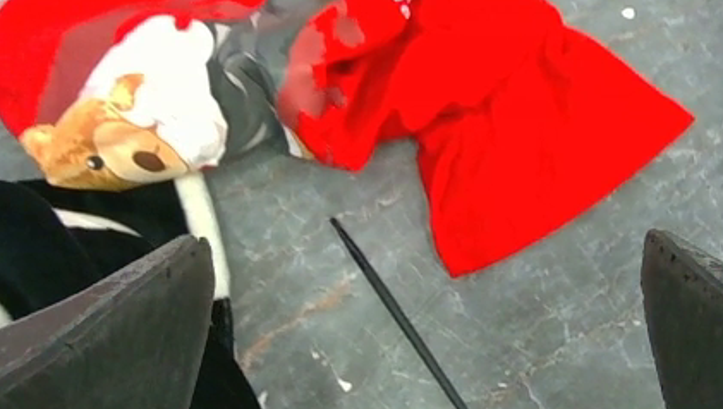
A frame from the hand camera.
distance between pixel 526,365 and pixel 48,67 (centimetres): 34
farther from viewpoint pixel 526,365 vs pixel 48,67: pixel 48,67
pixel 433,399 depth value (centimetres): 40
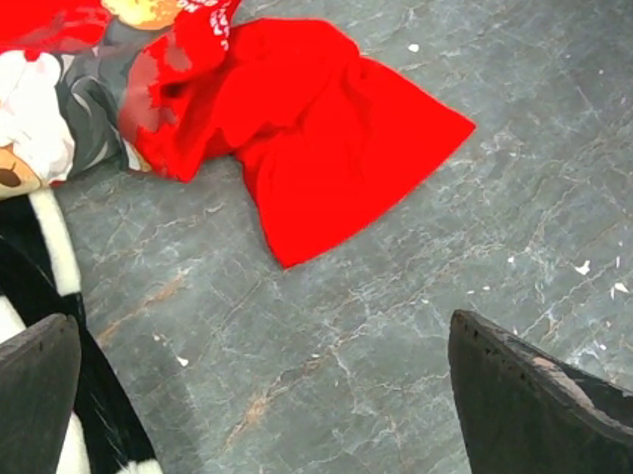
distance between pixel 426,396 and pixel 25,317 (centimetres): 24
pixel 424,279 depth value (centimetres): 43
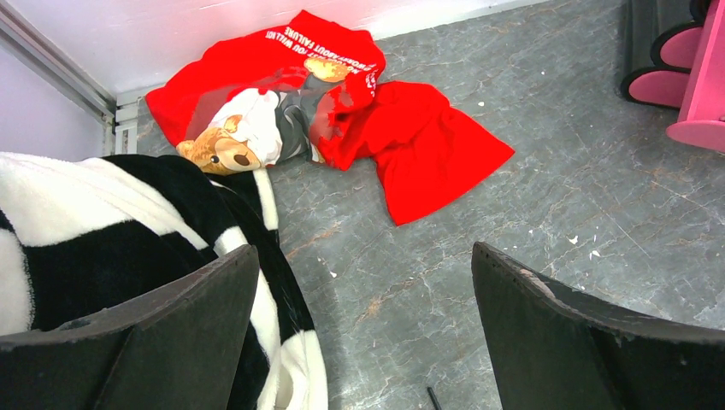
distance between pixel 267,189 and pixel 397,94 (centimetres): 20
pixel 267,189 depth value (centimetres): 44
